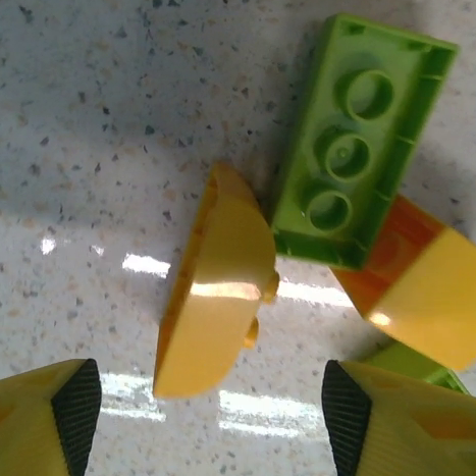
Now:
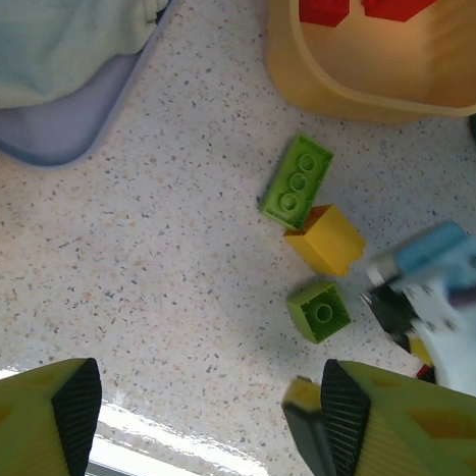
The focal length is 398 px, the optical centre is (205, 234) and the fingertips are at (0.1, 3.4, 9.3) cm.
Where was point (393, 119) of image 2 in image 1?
out of view
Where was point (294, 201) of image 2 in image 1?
[340, 204]
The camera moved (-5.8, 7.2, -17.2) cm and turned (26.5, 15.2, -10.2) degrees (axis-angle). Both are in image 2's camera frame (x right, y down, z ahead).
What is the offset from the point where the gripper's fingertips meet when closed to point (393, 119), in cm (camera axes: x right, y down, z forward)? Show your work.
Same point in image 1: out of view, so can't triangulate
Depth by eye: about 28.3 cm
Right of the camera: about 13.5 cm
Down from the camera: about -8.3 cm
From the fingertips = (right, down, depth) - fingertips = (13.5, -8.3, 28.3) - (0.1, 3.4, 9.3) = (13.4, -11.7, 19.0) cm
Is that point where the fingertips would close? no
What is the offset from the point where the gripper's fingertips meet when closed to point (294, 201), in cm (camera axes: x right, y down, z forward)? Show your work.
Same point in image 1: (340, 204)
Lens distortion: small
Corrected for the turn = (340, 204) rotated by (-26.5, -15.2, 10.2) degrees = (221, 409)
Parallax in y = 409 - 201 = 208 px
Pixels from centre = 409 - 234 = 175 px
Depth = (focal length * move down - pixels from centre * move ahead) / parallax = (398 * 7.2 - 175 * (-17.2)) / 208 = (2865.6 - (-3010)) / 208 = 5875.6 / 208 = 28.2 cm
Right of the camera = (x - centre x) * depth / focal length = (294 - 205) * 28.2 / 398 = 6.3 cm
Down from the camera = (y - centre y) * depth / focal length = (201 - 234) * 28.2 / 398 = -2.3 cm
From the fingertips = (right, down, depth) - fingertips = (6.3, -2.3, 28.2) - (0.1, 3.4, 9.3) = (6.2, -5.7, 18.9) cm
Is that point where the fingertips would close? no
